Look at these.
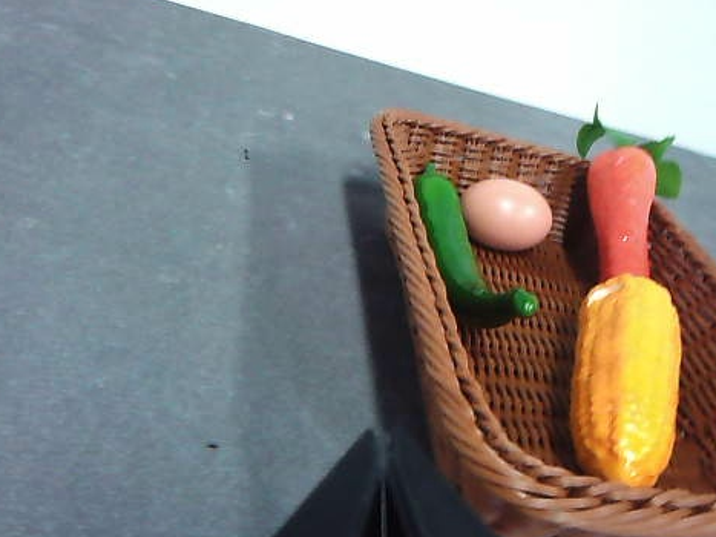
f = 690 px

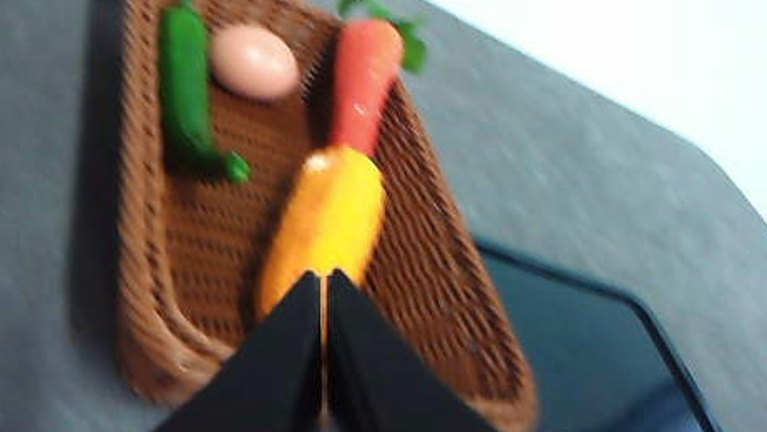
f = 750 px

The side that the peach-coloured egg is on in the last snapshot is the left.
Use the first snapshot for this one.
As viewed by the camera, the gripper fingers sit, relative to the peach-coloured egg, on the left.
